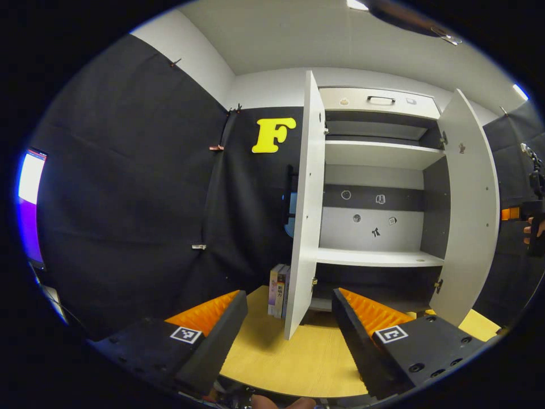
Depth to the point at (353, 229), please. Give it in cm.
77.9

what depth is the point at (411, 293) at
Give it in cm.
51.1

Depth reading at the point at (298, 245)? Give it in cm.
33.2

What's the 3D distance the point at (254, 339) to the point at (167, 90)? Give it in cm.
130.8

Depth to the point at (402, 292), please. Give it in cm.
54.2

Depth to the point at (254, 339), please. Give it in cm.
43.4

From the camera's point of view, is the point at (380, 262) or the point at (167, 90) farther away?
point at (167, 90)

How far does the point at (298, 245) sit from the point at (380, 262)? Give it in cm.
34.4

